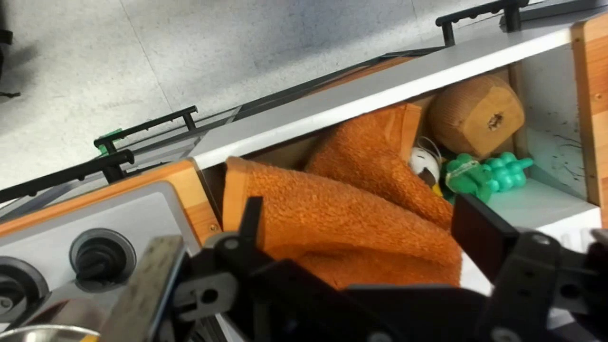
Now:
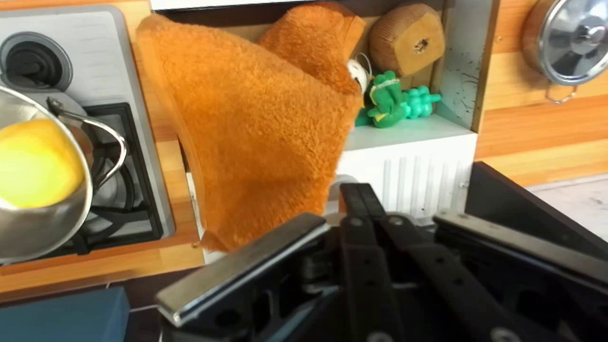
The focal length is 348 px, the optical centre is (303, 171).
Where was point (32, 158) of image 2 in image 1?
out of view
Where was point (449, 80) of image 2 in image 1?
[538, 141]
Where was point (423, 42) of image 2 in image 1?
[497, 116]
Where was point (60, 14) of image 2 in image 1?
[116, 207]
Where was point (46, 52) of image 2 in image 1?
[109, 245]
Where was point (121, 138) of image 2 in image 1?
hidden
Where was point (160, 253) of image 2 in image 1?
out of view
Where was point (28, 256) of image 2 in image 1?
out of view
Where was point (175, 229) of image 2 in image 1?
out of view
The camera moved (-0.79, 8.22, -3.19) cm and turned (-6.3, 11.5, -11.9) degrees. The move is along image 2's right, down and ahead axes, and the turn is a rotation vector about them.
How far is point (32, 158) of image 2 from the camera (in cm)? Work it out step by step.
In image 1: out of view, so can't triangulate
Depth by eye ≈ 23.2 cm
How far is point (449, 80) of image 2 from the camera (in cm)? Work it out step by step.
In image 1: (538, 141)
Lens distortion: small
With the camera's turn undone = (538, 141) rotated by (6.3, -11.5, 11.9) degrees = (454, 145)
Disparity in y = 145 − 80 = 65 px
Pixels from centre = 145 − 171 = -26 px
Depth = (focal length × move down − pixels from centre × move ahead) ÷ disparity = (348 × 8.22 − (-26) × (-3.19)) ÷ 65 = (2860.56 − 82.94) ÷ 65 = 2777.62 ÷ 65 = 42.7 cm
